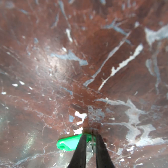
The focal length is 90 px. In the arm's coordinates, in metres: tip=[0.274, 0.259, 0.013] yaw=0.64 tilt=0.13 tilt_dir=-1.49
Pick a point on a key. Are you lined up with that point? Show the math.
Key: at (67, 143)
Going straight down, the gripper lands at: (89, 136)
Offset right in the image ≈ -0.024 m
Offset up in the image ≈ -0.015 m
Image right, in the arm's axes = (cos(yaw), sin(yaw)) = (cos(0.64), sin(0.64)) = (0.802, 0.597)
Image up, in the arm's axes = (-sin(yaw), cos(yaw)) = (-0.597, 0.802)
Move = offset right × image right + offset up × image up = -0.024 × (0.802, 0.597) + (-0.015) × (-0.597, 0.802) = (-0.010, -0.026) m
New position = tip + move = (0.274, 0.259) + (-0.010, -0.026) = (0.264, 0.233) m
Length of the move = √((-0.010)² + (-0.026)²) = 0.028 m
Lined up (within 0.02 m)? 0.028 ≥ 0.02, so no
